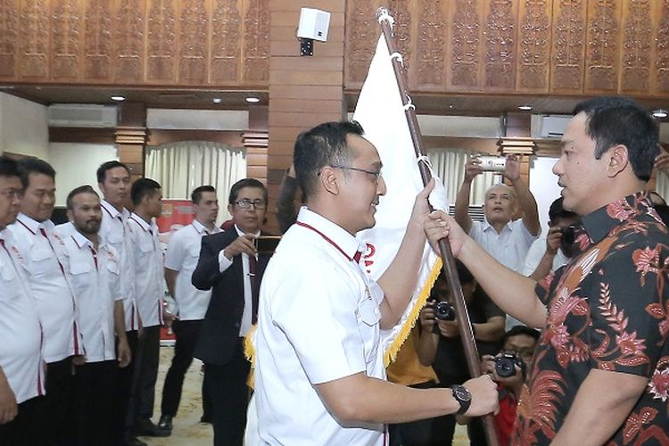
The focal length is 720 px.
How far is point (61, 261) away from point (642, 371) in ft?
8.63

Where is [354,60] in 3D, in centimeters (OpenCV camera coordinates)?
(16, -128, 564)

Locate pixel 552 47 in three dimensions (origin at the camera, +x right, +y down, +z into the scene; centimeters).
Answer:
(184, -148, 607)

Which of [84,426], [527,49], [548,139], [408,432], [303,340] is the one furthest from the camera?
[548,139]

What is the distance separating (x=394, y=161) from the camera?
2422 millimetres

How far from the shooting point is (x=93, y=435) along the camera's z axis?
3.49m

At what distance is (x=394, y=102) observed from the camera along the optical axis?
243 cm

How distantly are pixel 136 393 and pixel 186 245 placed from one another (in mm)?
1021

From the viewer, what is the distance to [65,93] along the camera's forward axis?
7441 millimetres

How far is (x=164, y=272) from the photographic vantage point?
494 centimetres

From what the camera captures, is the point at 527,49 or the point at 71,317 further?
the point at 527,49

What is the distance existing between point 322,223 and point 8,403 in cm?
164

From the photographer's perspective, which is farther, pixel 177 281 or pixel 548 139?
pixel 548 139

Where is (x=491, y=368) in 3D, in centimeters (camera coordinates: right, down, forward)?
(47, 44, 216)

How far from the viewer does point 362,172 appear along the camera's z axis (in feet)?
5.20

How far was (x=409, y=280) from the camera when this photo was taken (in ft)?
6.61

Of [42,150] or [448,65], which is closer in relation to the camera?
[448,65]

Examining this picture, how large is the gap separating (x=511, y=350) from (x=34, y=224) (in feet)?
6.80

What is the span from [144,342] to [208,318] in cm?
135

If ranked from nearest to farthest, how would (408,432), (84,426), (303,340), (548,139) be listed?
(303,340), (408,432), (84,426), (548,139)

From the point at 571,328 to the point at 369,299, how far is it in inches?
16.5

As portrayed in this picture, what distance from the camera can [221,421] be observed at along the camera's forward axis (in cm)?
321

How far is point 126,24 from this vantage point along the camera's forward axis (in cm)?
645
